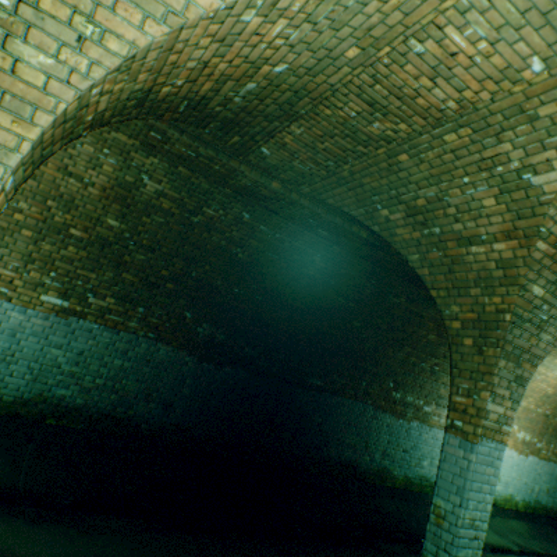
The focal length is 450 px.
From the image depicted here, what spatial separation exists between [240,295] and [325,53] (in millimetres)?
5457

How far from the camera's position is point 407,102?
3.77 m

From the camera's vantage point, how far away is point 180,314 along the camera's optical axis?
8086mm

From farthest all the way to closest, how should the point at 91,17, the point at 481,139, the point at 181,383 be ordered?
1. the point at 181,383
2. the point at 481,139
3. the point at 91,17

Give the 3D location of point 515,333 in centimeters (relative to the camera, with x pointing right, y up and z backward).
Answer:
(250, -58, -442)

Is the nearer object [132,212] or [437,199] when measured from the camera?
[437,199]

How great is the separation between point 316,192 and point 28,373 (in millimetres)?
5114

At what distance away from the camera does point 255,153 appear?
5.60 metres

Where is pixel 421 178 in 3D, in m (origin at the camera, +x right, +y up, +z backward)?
(1.51, 1.03, -4.57)

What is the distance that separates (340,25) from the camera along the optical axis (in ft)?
10.2

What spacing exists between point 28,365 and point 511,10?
24.4 feet

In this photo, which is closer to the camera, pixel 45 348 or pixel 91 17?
pixel 91 17

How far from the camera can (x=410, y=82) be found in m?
3.54

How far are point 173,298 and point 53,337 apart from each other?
1.89 metres

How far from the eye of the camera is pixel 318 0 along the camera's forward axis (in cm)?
283

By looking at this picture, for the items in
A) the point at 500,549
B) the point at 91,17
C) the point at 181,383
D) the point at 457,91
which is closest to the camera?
the point at 91,17

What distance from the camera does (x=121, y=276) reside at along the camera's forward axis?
766cm

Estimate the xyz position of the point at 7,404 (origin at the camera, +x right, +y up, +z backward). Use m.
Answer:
(-3.95, -1.88, -6.97)

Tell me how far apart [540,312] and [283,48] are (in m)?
3.56

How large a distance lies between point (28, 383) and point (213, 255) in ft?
11.2

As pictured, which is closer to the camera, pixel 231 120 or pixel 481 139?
pixel 481 139

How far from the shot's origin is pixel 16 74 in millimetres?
2611

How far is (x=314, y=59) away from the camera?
139 inches
